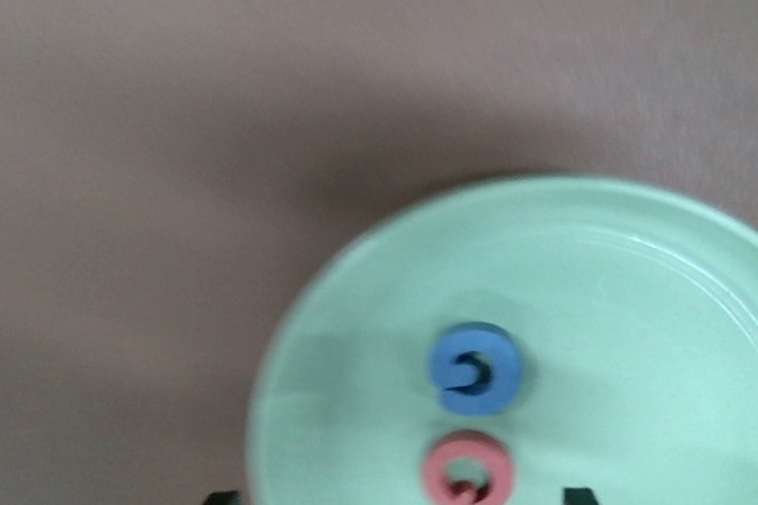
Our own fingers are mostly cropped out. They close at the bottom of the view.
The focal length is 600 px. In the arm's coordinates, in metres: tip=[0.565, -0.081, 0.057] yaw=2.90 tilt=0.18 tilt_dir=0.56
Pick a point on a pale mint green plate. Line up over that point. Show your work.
Pale mint green plate: pixel (703, 388)
Spot straight below the gripper: (426, 423)
Offset right in the image ≈ 0.093 m
Offset up in the image ≈ 0.017 m
Image right, in the arm's axes = (cos(yaw), sin(yaw)) = (cos(2.90), sin(2.90)) = (-0.971, 0.239)
Image up, in the arm's axes = (-sin(yaw), cos(yaw)) = (-0.239, -0.971)
Move = offset right · image right + offset up · image up = 0.093 · (-0.971, 0.239) + 0.017 · (-0.239, -0.971) = (-0.094, 0.006) m
Goal = tip + move = (0.565, -0.081) + (-0.094, 0.006) = (0.471, -0.075) m
Length of the move = √((-0.094)² + 0.006²) = 0.094 m
Already lined up (within 0.02 m)? 0.094 ≥ 0.02, so no
